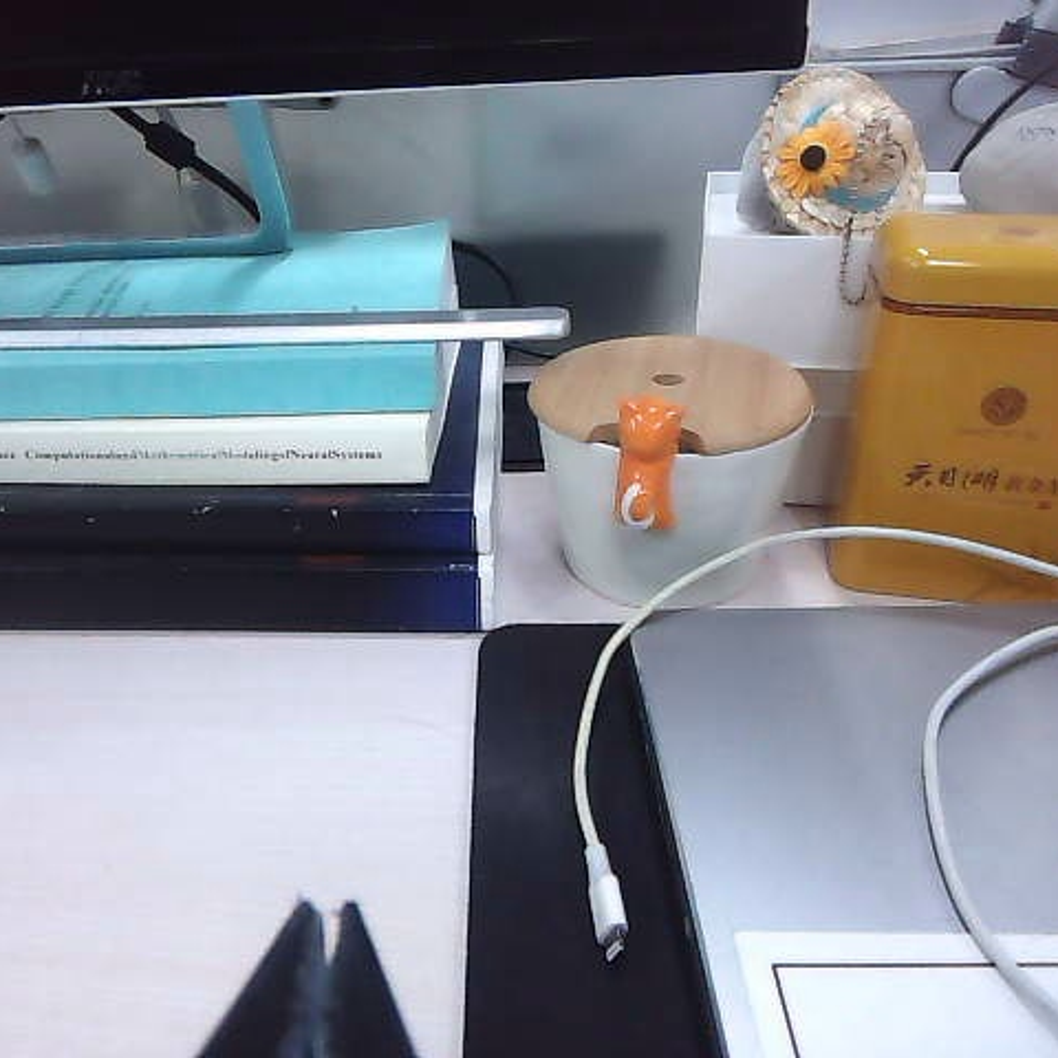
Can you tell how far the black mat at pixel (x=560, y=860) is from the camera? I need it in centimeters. 28.3 cm
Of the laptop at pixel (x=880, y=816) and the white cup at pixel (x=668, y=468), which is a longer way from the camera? the white cup
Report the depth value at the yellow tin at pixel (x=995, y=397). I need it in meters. 0.346 m
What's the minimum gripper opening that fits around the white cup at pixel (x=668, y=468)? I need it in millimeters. 90 mm
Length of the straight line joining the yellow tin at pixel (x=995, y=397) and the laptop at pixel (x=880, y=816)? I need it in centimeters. 16.3 cm
